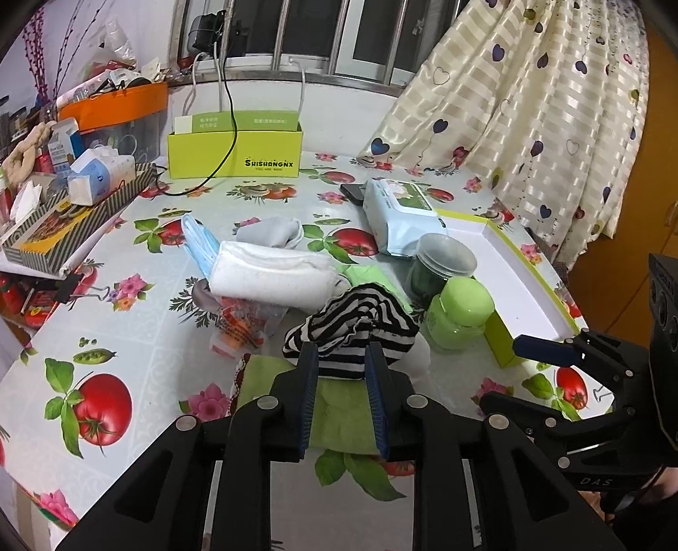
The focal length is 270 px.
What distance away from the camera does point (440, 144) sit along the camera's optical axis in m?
0.622

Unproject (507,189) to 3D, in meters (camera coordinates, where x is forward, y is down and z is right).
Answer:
(0.654, -0.255, 0.493)

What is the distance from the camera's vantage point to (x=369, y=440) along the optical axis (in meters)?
0.150

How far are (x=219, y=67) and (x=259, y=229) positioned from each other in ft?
1.908

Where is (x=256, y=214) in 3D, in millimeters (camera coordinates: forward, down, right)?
(378, -90, -121)

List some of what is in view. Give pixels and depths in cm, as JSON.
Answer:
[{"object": "green towel", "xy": [341, 404], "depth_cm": 15.9}, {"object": "pale sock", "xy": [418, 357], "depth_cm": 20.2}, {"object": "striped cloth", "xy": [354, 324], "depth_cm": 16.4}]

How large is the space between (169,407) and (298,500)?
116 mm

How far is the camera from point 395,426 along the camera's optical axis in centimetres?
7.0

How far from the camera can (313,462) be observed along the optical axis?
152 millimetres

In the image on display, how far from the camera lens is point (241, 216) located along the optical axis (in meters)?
0.369

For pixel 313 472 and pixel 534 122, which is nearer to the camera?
pixel 313 472

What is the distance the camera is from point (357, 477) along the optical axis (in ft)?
0.484

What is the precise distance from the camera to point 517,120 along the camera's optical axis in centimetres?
55.9

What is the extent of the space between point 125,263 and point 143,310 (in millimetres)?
95

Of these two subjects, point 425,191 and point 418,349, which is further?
point 425,191

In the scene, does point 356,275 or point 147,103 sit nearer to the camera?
point 356,275

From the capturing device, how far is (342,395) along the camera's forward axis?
161 millimetres

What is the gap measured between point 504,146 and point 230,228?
76.7cm
